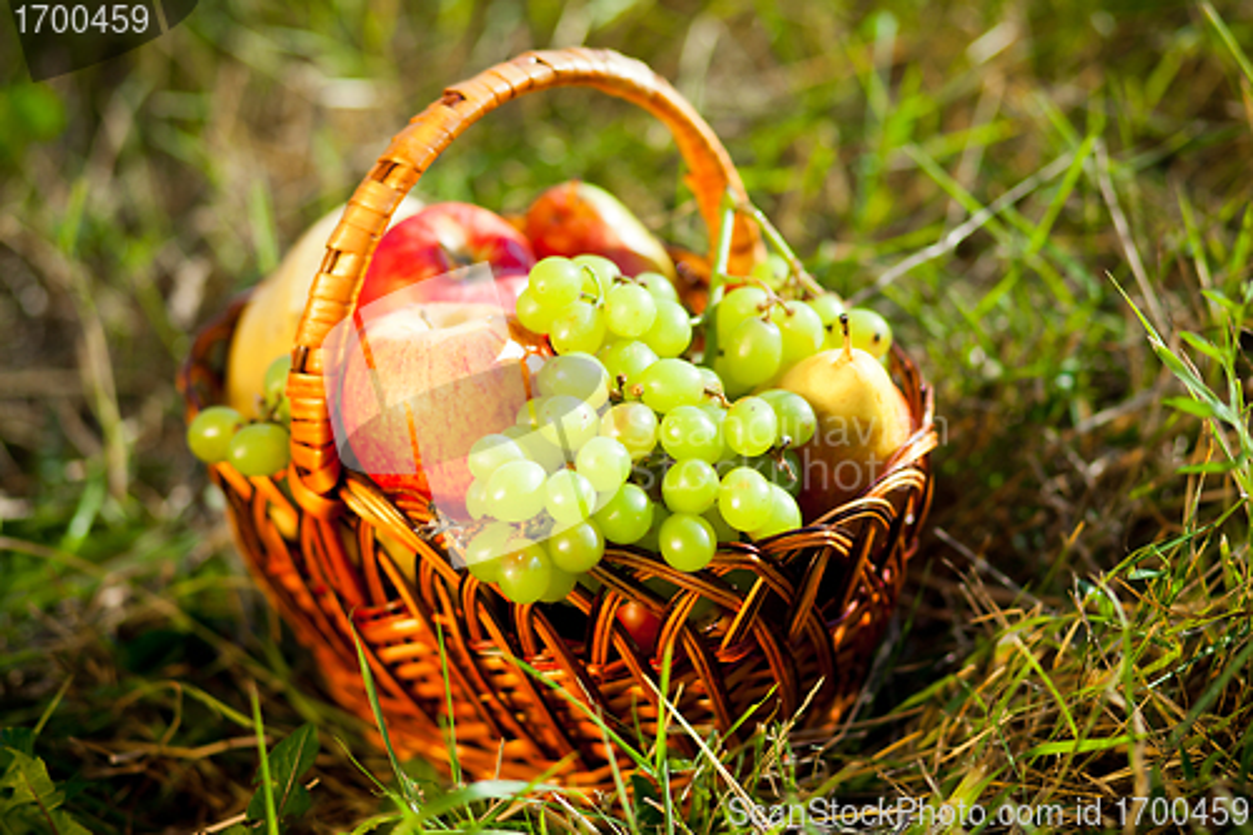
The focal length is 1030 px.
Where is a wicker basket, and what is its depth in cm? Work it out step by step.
Position in the image: (572, 638)
Endpoints: (226, 314), (835, 720)
Size in pixels = sqrt((835 - 226)^2 + (720 - 314)^2) = 732 px
Real size: about 25.4 cm
Depth = focal length * real size / size in pixels = 1030 * 25.4 / 732 = 35.7 cm
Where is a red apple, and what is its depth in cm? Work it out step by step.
Position in the image: (427, 394)
Endpoints: (367, 472), (492, 307)
Size in pixels = sqrt((492 - 367)^2 + (472 - 307)^2) = 207 px
Real size: about 7.3 cm
Depth = focal length * real size / size in pixels = 1030 * 7.3 / 207 = 36.3 cm
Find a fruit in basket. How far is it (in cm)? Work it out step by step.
Position in the image: (279, 312)
Endpoints: (226, 399), (404, 199)
Size in pixels = sqrt((404 - 226)^2 + (399 - 199)^2) = 268 px
Real size: about 12.0 cm
Depth = focal length * real size / size in pixels = 1030 * 12.0 / 268 = 46.1 cm
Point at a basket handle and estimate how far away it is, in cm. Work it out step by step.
Position in the image: (424, 154)
Endpoints: (289, 379), (660, 78)
Size in pixels = sqrt((660 - 289)^2 + (379 - 78)^2) = 478 px
Real size: about 16.2 cm
Depth = focal length * real size / size in pixels = 1030 * 16.2 / 478 = 34.9 cm
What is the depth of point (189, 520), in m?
0.57
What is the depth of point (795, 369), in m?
0.38
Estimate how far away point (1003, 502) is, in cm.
46.3
